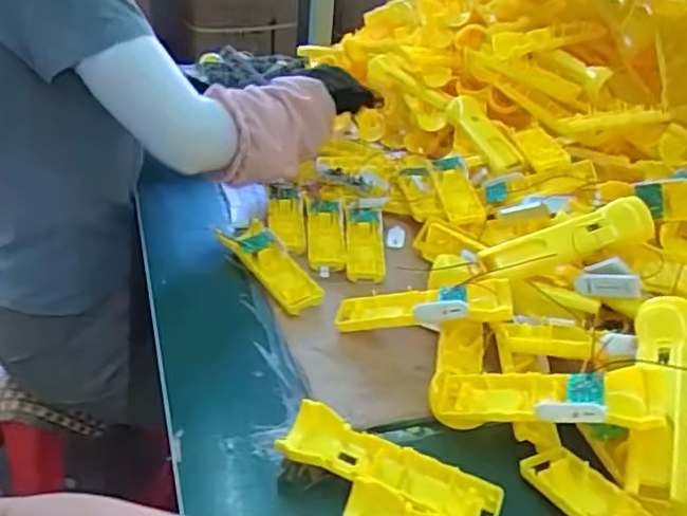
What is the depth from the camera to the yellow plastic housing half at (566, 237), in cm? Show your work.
Opposite edges: (479, 265), (650, 213)
Actual size parallel to the image plane ≈ 17.4 cm
Apparent size = √((650 - 479)² + (265 - 213)²) = 179 px
Focal length ≈ 650 px
Distance from the camera = focal length × actual size / apparent size = 650 × 17.4 / 179 = 63.2 cm
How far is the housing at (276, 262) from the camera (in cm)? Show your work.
Opposite edges: (220, 231), (297, 315)
Actual size parallel to the image plane ≈ 12.3 cm
Apparent size = √((297 - 220)² + (315 - 231)²) = 114 px
Distance from the camera = focal length × actual size / apparent size = 650 × 12.3 / 114 = 70.1 cm
